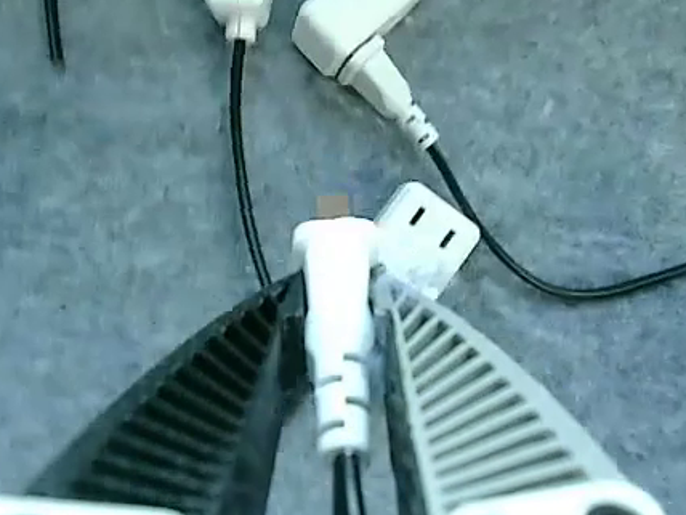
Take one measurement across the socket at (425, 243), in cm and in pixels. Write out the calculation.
Real size ≈ 3.0 cm
Edge pixels: (380, 210), (458, 268)
Size in pixels = √((458 − 380)² + (268 − 210)²) = 97 px
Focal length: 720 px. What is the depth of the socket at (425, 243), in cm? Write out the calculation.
Distance = focal length × real size / size in pixels = 720 × 3.0 / 97 = 22.3 cm
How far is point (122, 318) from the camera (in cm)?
22.7
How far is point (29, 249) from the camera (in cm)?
22.5
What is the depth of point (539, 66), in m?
0.259
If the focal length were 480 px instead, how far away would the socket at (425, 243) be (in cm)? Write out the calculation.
Distance = focal length × real size / size in pixels = 480 × 3.0 / 97 = 14.8 cm
